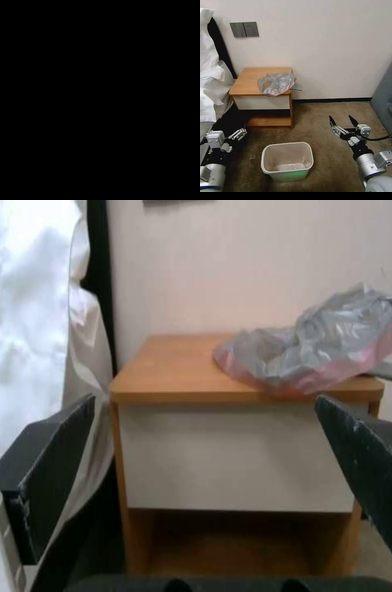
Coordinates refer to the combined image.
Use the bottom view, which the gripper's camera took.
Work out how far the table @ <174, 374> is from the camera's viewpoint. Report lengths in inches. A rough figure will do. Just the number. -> 17
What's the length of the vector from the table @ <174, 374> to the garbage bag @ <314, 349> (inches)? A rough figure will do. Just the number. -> 8
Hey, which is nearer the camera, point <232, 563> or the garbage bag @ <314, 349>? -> garbage bag @ <314, 349>
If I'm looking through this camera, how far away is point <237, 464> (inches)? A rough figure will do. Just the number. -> 16
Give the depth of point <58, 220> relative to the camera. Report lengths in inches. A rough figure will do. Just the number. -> 4
